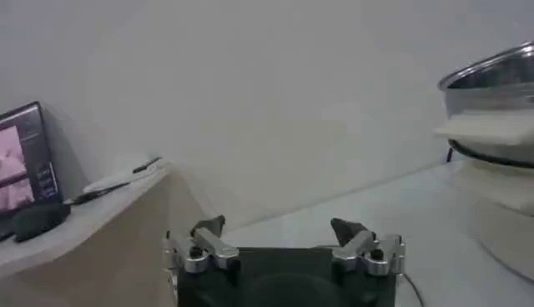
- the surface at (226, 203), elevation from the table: 6.8 cm
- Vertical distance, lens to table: 29.5 cm
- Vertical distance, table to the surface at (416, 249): 0.0 cm
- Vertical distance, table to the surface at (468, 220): 0.0 cm
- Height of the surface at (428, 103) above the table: 13.9 cm
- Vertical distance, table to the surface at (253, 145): 18.3 cm
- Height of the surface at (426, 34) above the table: 27.6 cm
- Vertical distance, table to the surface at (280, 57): 34.1 cm
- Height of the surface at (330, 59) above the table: 29.9 cm
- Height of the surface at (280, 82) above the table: 29.2 cm
